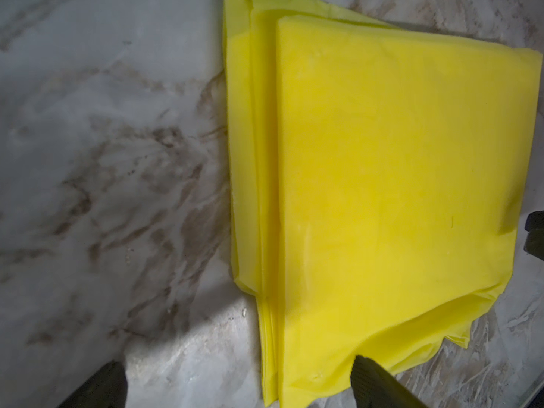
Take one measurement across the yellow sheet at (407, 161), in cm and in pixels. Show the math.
Physical size ≈ 17.4 cm
Endpoints: (404, 369), (409, 32)
Size in pixels = √((409 − 404)² + (369 − 32)²) = 337 px
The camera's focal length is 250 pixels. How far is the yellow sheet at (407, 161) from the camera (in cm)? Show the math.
Distance from the camera = focal length × physical size ÷ size in pixels = 250 × 17.4 ÷ 337 = 12.9 cm
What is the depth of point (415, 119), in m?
0.127
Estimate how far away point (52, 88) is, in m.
0.078
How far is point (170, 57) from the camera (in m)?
0.091
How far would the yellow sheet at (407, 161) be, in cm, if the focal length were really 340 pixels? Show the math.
Distance from the camera = focal length × physical size ÷ size in pixels = 340 × 17.4 ÷ 337 = 17.6 cm
